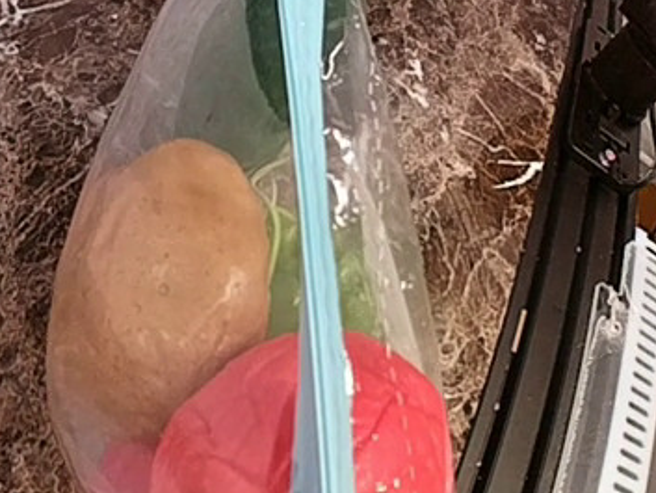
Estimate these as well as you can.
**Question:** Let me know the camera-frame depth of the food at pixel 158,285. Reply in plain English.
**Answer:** 14.2 centimetres.

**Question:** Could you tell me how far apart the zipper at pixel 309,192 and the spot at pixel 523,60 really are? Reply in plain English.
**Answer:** approx 42.3 centimetres

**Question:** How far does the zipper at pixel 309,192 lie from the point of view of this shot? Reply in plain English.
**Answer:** Roughly 10.9 centimetres from the viewpoint.

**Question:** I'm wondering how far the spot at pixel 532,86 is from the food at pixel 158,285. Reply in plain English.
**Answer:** Just about 39.9 centimetres.

